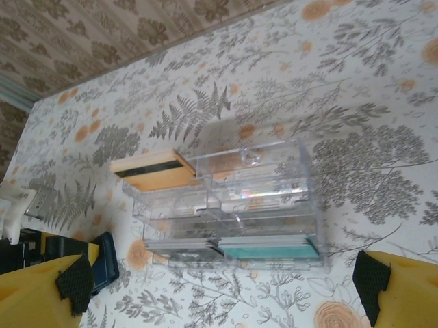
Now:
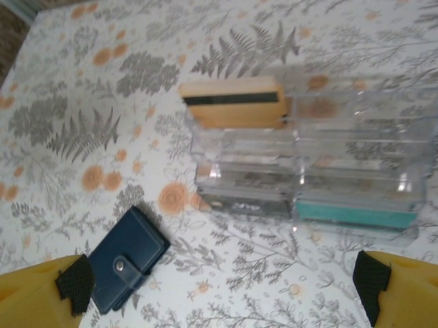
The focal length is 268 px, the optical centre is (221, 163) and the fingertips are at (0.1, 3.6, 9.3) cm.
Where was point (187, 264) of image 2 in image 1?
[152, 315]
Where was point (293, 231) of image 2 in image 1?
[235, 272]
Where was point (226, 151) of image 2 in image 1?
[165, 208]
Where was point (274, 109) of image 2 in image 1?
[184, 171]
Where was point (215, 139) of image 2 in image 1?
[153, 199]
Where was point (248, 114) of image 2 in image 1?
[168, 177]
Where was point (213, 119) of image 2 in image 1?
[145, 185]
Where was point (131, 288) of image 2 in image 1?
out of view
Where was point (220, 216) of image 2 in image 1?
[175, 266]
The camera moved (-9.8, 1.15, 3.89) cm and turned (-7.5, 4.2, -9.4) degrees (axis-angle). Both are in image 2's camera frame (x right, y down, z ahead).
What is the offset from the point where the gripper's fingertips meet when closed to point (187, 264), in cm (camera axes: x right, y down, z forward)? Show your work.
Same point in image 1: (152, 315)
Lens distortion: small
Corrected for the turn = (152, 315) rotated by (7.5, -4.2, 9.4) degrees = (115, 261)
Parallax in x = 115 − 187 = -72 px
Pixels from centre = 115 − 221 = -106 px
Depth = (focal length × move right − pixels from centre × move ahead) ÷ parallax = (268 × (-9.8) − (-106) × 3.89) ÷ (-72) = (-2626.4 − (-412.34)) ÷ (-72) = -2214.06 ÷ (-72) = 30.8 cm
Right of the camera = (x − centre x) × depth ÷ focal length = (187 − 221) × 30.8 ÷ 268 = -3.9 cm
Down from the camera = (y − centre y) × depth ÷ focal length = (264 − 163) × 30.8 ÷ 268 = 11.6 cm
Offset = (right, down, depth) − fingertips = (-3.9, 11.6, 30.8) − (0.1, 3.6, 9.3) = (-4.0, 8.0, 21.5) cm
Is that point where the fingertips would close? no
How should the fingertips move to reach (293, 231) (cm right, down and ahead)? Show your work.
Same point in image 1: (235, 272)
Lens distortion: small
Corrected for the turn = (235, 272) rotated by (7.5, -4.2, 9.4) degrees = (201, 232)
Parallax in x = 201 − 293 = -92 px
Pixels from centre = 201 − 221 = -20 px
Depth = (focal length × move right − pixels from centre × move ahead) ÷ parallax = (268 × (-9.8) − (-20) × 3.89) ÷ (-92) = (-2626.4 − (-77.8)) ÷ (-92) = -2548.6 ÷ (-92) = 27.7 cm
Right of the camera ≈ 7.6 cm
Down from the camera ≈ 7.1 cm
Offset = (right, down, depth) − fingertips = (7.6, 7.1, 27.7) − (0.1, 3.6, 9.3) = (7.5, 3.5, 18.4) cm
Is that point where the fingertips would close? no
